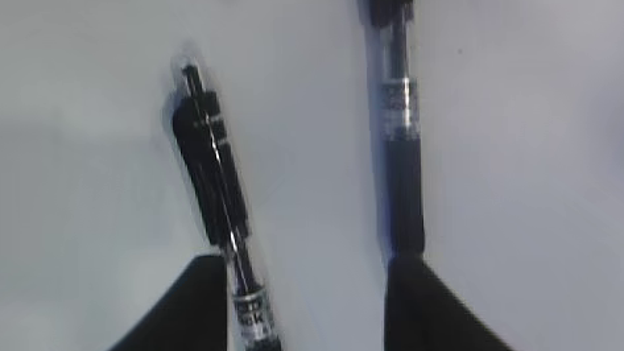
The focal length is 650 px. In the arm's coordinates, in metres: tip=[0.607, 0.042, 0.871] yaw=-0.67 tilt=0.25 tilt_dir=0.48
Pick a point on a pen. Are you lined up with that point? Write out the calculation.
Pen: pixel (199, 132)
Spot straight below the gripper: (274, 183)
Error right in the picture ≈ -0.023 m
Error up in the picture ≈ 0.018 m
Picture right, in the arm's axes = (cos(yaw), sin(yaw)) = (cos(-0.67), sin(-0.67)) = (0.784, -0.621)
Picture up, in the arm's axes = (-sin(yaw), cos(yaw)) = (0.621, 0.784)
Move = error right × picture right + error up × picture up = -0.023 × (0.784, -0.621) + 0.018 × (0.621, 0.784) = (-0.007, 0.028) m
New position = tip + move = (0.607, 0.042) + (-0.007, 0.028) = (0.600, 0.070) m
Length of the move = √((-0.007)² + 0.028²) = 0.029 m
Lined up (within 0.02 m)? 0.029 ≥ 0.02, so no
